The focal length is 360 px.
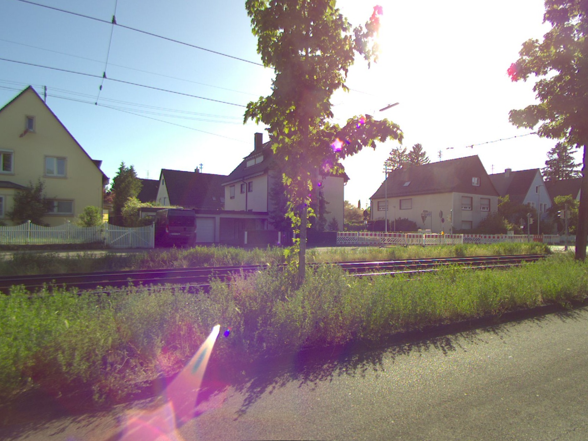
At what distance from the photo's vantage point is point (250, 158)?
38.7 m

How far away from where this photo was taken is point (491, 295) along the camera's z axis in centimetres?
641

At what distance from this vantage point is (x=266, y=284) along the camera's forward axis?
520cm

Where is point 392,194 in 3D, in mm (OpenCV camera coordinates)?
(14997, -3855, 55410)

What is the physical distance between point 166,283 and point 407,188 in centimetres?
4914

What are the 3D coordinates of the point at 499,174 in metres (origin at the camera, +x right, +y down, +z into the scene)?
(35.10, -7.50, 62.22)

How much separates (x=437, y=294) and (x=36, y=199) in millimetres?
26214

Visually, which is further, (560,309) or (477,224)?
(477,224)

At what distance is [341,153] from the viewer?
18.3 ft

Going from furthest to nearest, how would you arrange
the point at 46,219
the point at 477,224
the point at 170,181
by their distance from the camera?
the point at 170,181 → the point at 477,224 → the point at 46,219

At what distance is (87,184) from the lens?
26.0m

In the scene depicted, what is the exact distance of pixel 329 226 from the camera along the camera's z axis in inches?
1400

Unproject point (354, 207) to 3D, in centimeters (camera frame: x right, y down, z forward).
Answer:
(1066, -213, 6418)

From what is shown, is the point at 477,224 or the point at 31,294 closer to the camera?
the point at 31,294

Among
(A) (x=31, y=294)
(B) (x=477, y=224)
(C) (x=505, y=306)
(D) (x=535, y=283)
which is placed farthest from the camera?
(B) (x=477, y=224)

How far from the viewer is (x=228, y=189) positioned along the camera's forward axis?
41.5 meters

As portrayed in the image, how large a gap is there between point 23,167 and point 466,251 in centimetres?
2863

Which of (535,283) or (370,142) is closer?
(370,142)

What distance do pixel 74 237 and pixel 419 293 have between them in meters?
20.8

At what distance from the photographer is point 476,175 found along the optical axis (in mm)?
50545

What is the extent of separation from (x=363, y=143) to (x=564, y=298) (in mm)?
5057

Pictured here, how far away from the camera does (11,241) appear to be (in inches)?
748

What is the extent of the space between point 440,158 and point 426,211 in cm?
1385
